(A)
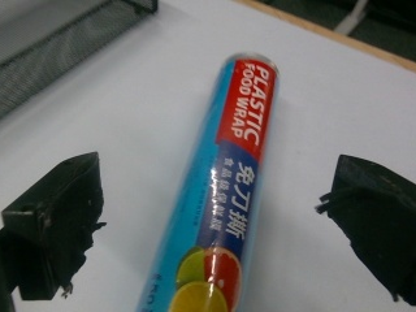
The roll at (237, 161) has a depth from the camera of 19.1 cm.
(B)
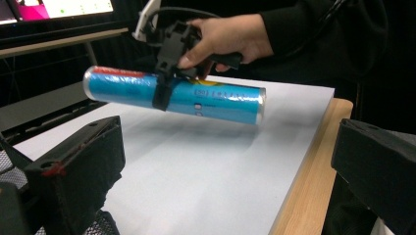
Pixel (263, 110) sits 30.9 cm from the camera.
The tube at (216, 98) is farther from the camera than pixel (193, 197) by 4.7 cm.
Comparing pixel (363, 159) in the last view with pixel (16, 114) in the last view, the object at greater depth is pixel (16, 114) in the last view.
